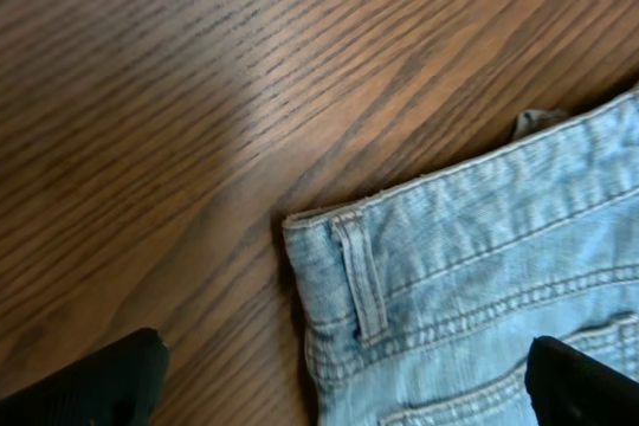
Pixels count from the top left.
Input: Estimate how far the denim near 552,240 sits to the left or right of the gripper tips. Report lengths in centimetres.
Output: Should be 9.3 centimeters right.
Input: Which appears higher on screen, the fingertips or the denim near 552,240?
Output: The denim near 552,240 is higher in the image.
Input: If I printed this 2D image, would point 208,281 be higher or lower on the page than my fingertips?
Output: In the 2D image, point 208,281 appears higher than the fingertips.
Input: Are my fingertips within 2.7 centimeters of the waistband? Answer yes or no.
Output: No.
